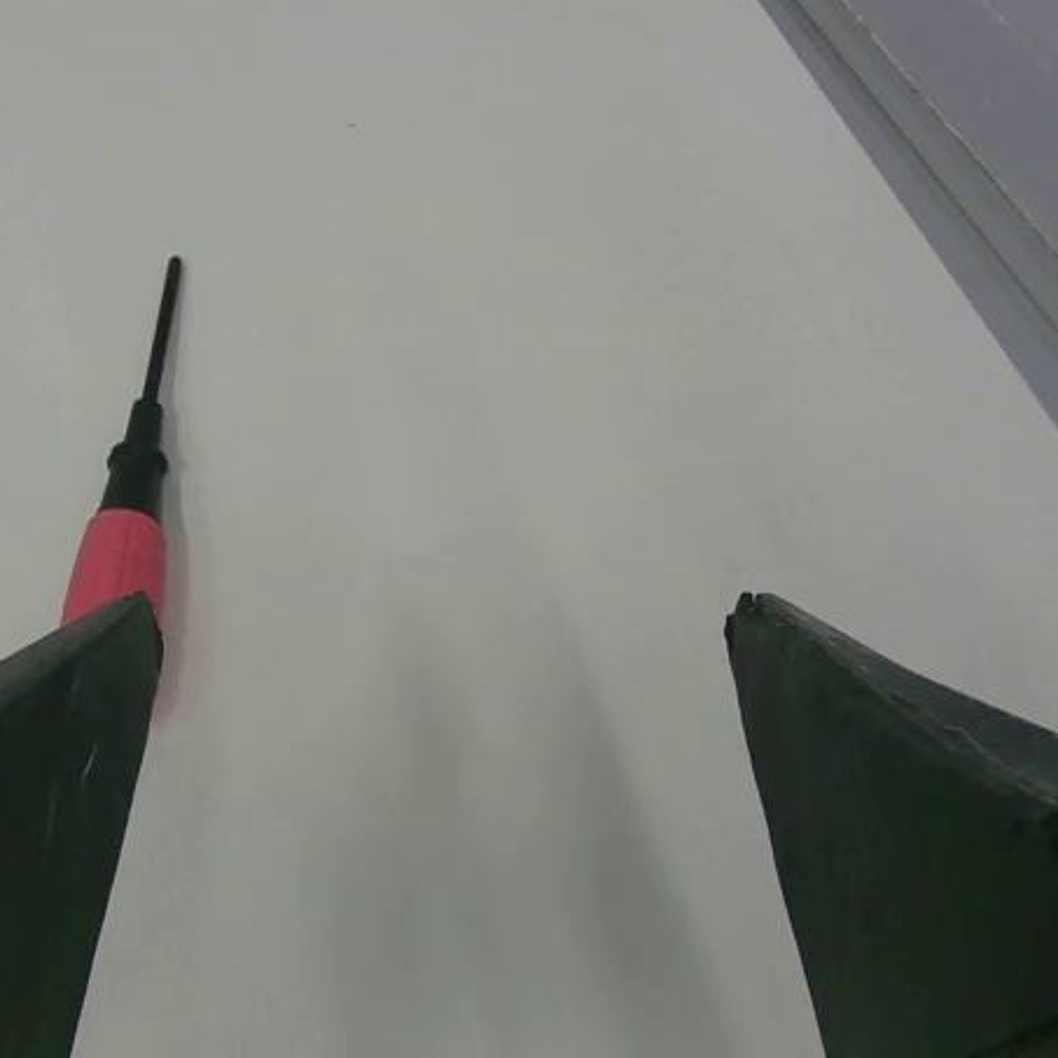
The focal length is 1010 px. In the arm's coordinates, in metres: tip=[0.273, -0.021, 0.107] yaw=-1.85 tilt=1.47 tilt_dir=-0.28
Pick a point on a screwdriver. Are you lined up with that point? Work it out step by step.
Screwdriver: at (117, 566)
Where the gripper would land if it went straight down: (454, 809)
Error right in the picture ≈ -0.082 m
Error up in the picture ≈ 0.053 m
Picture right, in the arm's axes = (cos(yaw), sin(yaw)) = (cos(-1.85), sin(-1.85)) = (-0.276, -0.961)
Picture up, in the arm's axes = (-sin(yaw), cos(yaw)) = (0.961, -0.276)
Move = error right * picture right + error up * picture up = -0.082 * (-0.276, -0.961) + 0.053 * (0.961, -0.276) = (0.074, 0.064) m
Goal = tip + move = (0.273, -0.021) + (0.074, 0.064) = (0.347, 0.043) m
Distance to move = sqrt(0.074^2 + 0.064^2) = 0.098 m
Lined up (within 0.02 m)? 0.098 >= 0.02, so no
